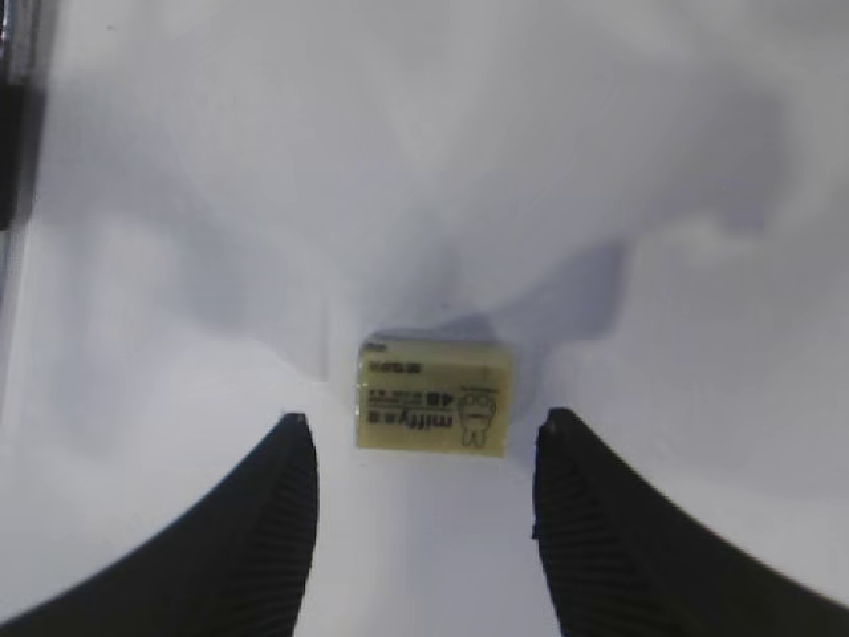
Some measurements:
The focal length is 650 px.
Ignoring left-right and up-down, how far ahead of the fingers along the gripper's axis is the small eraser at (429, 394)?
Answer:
Approximately 0.014 m.
